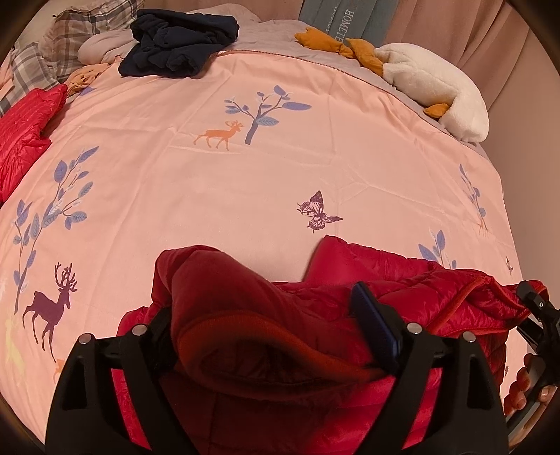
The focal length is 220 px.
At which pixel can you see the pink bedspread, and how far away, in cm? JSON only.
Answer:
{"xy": [244, 181], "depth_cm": 26.1}

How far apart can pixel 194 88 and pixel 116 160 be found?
0.240 meters

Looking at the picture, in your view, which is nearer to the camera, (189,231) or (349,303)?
(349,303)

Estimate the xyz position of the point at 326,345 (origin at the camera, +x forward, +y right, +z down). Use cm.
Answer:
(9.1, 2.3, 5.7)

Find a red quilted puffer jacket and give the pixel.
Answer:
(403,290)

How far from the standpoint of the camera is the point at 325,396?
3.09 inches

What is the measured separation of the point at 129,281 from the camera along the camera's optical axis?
0.558 feet

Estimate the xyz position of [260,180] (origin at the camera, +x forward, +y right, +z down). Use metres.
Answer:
(0.267, -0.022, -0.059)

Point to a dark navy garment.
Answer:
(178, 39)

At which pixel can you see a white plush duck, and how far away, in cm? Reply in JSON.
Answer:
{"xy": [434, 83], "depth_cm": 41.2}

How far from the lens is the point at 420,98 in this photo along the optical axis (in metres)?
0.488

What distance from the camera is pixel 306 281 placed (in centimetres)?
19.9

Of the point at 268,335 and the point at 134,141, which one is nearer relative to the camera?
the point at 268,335

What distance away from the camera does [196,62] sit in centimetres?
34.6

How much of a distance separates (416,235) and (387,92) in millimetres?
378

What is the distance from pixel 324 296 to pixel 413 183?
0.335 meters

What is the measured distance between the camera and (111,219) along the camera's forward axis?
0.639 ft

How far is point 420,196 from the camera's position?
1.086 ft

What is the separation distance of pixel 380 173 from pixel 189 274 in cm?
34.4

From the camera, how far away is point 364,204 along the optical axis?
0.286 m

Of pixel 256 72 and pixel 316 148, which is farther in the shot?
pixel 256 72
